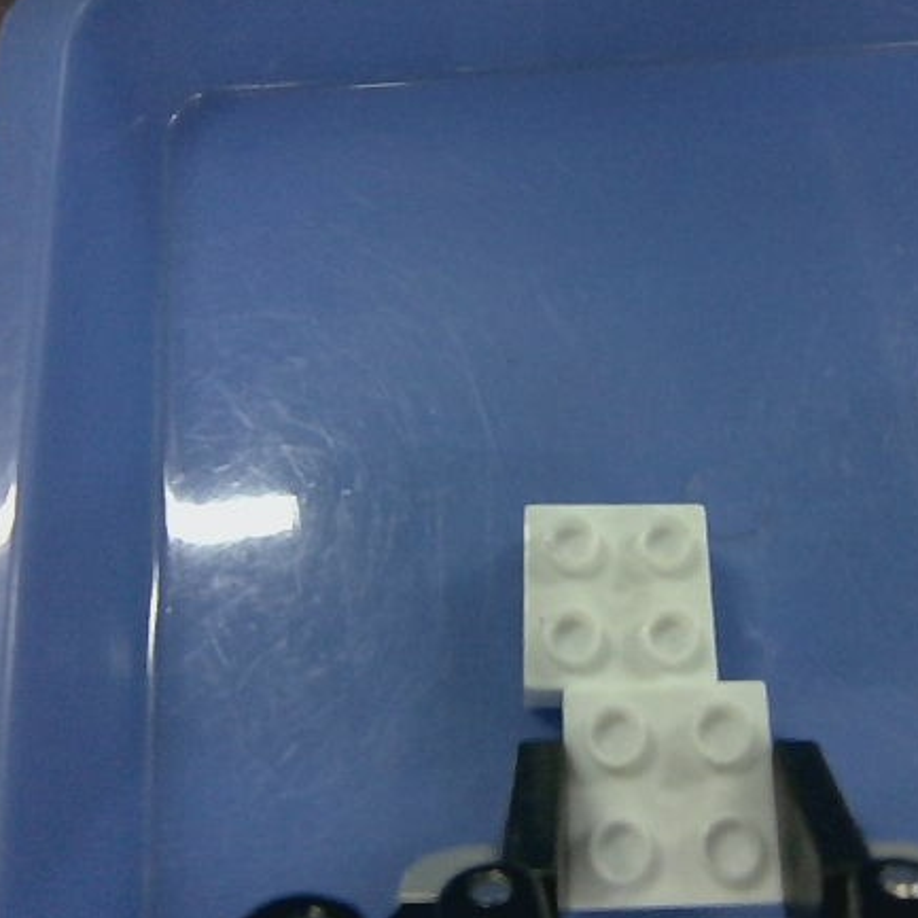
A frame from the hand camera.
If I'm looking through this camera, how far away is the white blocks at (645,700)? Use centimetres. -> 15.2 centimetres.
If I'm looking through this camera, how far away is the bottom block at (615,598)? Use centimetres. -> 16.5 centimetres.
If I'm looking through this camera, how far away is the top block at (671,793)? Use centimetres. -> 14.7 centimetres.
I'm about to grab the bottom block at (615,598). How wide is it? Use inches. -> Best guess: 1.2 inches.
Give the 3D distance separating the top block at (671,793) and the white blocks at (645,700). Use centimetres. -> 1.4 centimetres or so.
